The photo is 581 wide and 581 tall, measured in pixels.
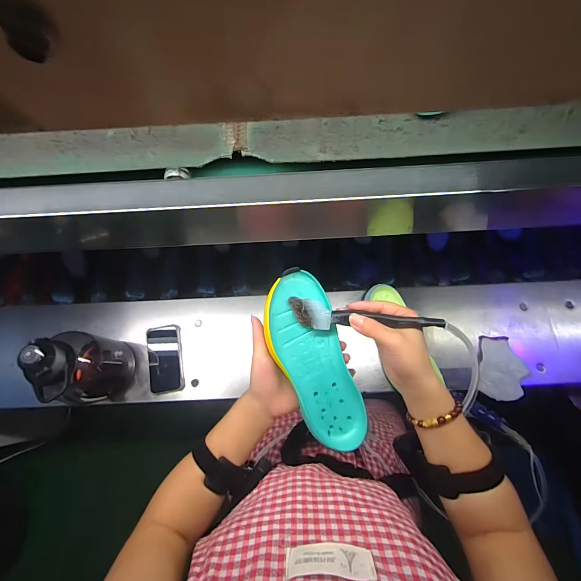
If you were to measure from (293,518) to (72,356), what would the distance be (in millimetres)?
483

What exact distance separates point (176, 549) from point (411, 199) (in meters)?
0.787

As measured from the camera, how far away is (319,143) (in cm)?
38.2

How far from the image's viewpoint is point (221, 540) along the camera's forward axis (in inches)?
10.62

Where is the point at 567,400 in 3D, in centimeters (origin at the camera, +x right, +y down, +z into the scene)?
(74.3, 29.6, 82.7)

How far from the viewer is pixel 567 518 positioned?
79.0cm

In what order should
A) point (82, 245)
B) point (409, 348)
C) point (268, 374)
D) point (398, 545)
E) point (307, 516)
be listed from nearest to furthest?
point (398, 545), point (307, 516), point (409, 348), point (268, 374), point (82, 245)

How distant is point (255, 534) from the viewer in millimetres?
266

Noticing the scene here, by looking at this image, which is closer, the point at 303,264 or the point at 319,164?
the point at 319,164

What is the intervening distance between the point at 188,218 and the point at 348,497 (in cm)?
69.4

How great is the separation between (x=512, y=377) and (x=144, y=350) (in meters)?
0.844

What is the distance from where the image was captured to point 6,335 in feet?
2.564

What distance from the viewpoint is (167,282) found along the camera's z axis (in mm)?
833

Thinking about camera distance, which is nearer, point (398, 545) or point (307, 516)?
point (398, 545)

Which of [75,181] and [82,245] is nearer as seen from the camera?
[75,181]

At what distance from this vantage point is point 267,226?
84.1 centimetres

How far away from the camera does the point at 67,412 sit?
1.279 metres

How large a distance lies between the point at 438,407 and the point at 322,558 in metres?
0.188

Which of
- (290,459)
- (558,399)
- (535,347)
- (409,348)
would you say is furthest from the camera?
(558,399)

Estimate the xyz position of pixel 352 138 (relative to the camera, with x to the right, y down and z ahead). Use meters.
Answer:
(0.077, -0.189, 0.384)

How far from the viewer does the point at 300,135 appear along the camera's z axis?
15.19 inches

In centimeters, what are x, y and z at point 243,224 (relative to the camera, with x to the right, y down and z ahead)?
(-12.7, -17.7, 83.2)

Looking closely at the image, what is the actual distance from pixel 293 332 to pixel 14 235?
1004mm
